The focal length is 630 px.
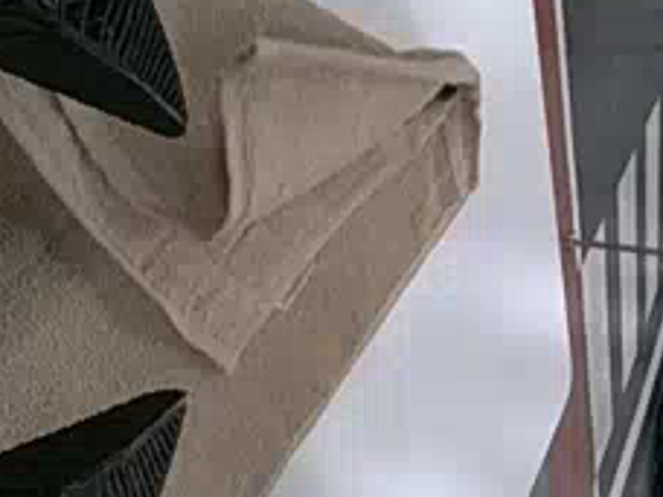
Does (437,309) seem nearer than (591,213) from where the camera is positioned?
Yes

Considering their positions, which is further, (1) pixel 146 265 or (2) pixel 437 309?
(2) pixel 437 309

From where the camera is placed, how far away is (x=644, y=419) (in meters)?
6.623

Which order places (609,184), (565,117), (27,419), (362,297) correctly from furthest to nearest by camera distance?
(609,184), (565,117), (362,297), (27,419)

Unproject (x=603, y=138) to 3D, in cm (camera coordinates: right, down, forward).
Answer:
(176.8, -72.3, 390.5)

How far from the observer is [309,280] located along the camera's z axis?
1.099 ft

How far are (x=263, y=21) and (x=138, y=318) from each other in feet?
0.434

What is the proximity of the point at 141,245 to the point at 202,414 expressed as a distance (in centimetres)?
8.8

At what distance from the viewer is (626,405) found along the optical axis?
5694mm

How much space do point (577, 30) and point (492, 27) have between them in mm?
3210

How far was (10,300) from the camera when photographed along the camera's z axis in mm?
221

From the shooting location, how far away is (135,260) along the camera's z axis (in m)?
0.246

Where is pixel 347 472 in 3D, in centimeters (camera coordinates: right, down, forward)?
(1.1, 14.3, 40.1)

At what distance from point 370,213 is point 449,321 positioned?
0.157 m

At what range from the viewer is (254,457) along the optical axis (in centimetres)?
32.0

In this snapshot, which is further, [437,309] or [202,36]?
[437,309]

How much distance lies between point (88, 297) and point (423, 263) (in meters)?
0.244

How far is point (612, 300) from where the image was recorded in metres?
4.665

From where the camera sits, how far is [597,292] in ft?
14.163

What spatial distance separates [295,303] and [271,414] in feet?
0.188

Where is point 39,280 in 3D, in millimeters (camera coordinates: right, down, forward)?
(-97, 11, 228)

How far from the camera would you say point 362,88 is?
283 millimetres

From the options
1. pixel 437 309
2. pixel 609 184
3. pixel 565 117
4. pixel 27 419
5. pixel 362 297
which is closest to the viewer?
pixel 27 419
